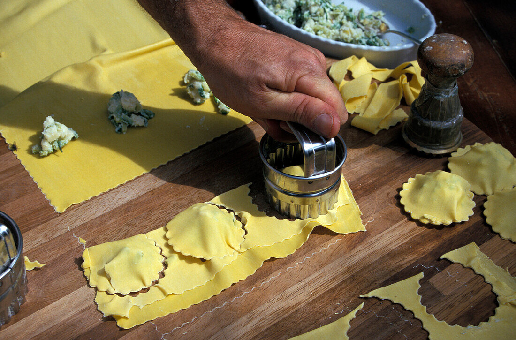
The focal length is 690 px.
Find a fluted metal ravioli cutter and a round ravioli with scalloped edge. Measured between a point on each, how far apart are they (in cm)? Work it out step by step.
Fluted metal ravioli cutter: at (314, 168), depth: about 57.4 cm
Round ravioli with scalloped edge: at (123, 264), depth: about 57.4 cm
Difference in the image plane: about 17.8 cm
Depth difference = 57.4 - 57.4 = 0.0 cm
Total distance = sqrt(difference in the image plane^2 + depth difference^2) = sqrt(17.8^2 + 0.0^2) = 17.8 cm
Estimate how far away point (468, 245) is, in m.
0.600
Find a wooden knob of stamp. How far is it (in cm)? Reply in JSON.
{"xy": [444, 58], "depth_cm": 61.2}
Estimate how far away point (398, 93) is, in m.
0.747
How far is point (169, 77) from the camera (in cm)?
78.6
